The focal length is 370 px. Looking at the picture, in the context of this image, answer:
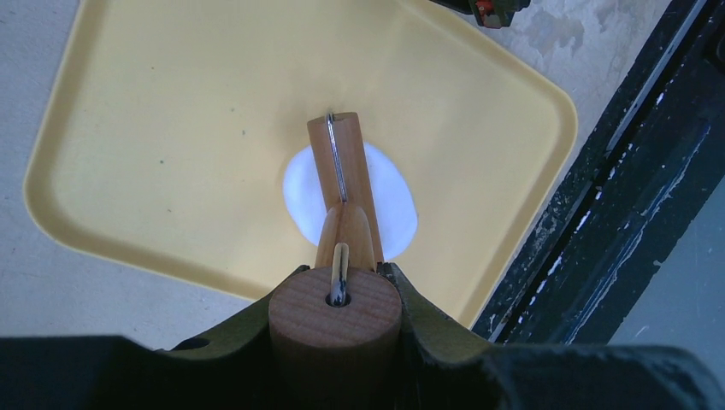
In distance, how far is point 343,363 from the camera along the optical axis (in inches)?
3.06

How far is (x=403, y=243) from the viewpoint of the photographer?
0.270 m

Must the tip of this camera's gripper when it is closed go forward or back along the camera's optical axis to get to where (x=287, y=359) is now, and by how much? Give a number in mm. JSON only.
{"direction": "back", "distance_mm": 66}

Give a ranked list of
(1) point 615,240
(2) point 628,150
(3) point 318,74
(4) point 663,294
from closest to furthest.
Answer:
(3) point 318,74 < (2) point 628,150 < (1) point 615,240 < (4) point 663,294

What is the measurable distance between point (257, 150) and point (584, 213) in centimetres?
26.9

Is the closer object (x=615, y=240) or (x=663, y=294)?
(x=615, y=240)

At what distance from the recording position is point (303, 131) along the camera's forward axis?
0.762ft

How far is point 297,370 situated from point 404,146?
0.192 metres

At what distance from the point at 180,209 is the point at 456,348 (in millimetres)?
207

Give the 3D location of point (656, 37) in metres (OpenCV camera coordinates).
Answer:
(0.222, -0.132, 0.280)

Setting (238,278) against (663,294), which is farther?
(663,294)

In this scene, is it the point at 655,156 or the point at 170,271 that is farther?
the point at 655,156

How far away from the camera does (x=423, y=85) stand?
243mm

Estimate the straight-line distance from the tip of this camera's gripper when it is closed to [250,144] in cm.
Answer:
11.9

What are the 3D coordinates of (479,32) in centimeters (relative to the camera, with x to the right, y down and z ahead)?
(7.2, -11.5, 23.8)

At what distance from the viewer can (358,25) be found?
22.2cm

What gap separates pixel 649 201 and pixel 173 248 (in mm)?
383

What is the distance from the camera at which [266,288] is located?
256 millimetres

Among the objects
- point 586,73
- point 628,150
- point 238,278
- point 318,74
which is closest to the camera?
point 318,74

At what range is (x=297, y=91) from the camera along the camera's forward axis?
8.83 inches

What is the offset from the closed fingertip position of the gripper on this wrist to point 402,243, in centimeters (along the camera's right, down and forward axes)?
(3.3, 0.2, 12.1)

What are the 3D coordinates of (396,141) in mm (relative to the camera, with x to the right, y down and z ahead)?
(19, -45, 250)

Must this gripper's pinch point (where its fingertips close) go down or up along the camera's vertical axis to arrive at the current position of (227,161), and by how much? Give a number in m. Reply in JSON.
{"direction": "up", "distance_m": 0.053}

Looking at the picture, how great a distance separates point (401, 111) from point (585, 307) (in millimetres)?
255

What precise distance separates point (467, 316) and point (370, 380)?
24.9cm

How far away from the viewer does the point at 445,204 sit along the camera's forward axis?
274 mm

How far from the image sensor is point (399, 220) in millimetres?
261
